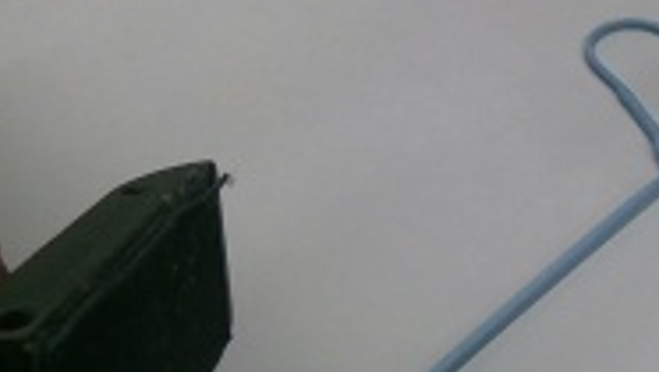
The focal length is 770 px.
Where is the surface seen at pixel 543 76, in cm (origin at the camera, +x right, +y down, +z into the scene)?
(9.8, -5.0, 34.0)

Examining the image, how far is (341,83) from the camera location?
35.6 cm

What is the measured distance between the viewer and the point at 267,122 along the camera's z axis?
0.346m

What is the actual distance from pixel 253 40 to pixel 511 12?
0.129 m

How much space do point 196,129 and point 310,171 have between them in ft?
0.195

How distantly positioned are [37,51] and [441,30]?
0.649 ft

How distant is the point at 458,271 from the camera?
0.277m

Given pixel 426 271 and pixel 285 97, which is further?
pixel 285 97

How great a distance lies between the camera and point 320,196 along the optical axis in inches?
12.26

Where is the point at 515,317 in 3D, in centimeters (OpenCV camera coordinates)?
(6.4, 4.5, 26.1)

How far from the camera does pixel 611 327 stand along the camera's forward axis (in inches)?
9.89

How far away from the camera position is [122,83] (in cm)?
37.8

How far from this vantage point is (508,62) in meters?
0.350

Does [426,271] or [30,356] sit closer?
[30,356]

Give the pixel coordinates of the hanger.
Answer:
(550, 274)

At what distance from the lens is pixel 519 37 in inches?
14.21

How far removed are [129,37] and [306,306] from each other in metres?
0.193

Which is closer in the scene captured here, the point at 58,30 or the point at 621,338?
the point at 621,338
